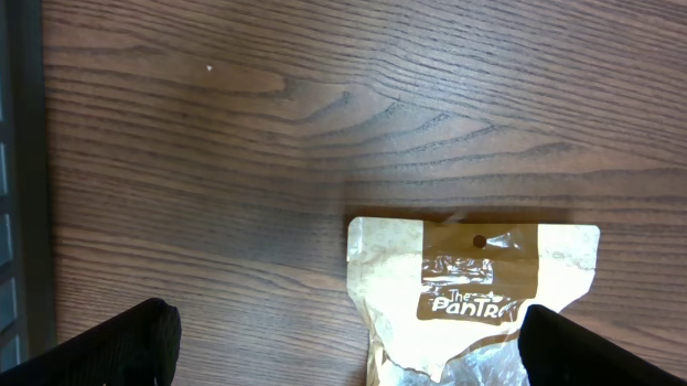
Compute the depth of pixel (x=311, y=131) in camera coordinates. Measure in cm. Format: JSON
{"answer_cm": 22.1}
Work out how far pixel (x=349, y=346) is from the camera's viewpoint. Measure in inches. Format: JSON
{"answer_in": 10.4}
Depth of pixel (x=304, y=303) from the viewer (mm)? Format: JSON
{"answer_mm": 253}
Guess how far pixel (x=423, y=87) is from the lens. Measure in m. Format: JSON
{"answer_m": 0.216}
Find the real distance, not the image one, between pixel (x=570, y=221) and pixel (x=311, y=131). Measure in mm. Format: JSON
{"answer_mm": 186}
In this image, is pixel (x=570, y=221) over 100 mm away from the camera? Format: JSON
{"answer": true}
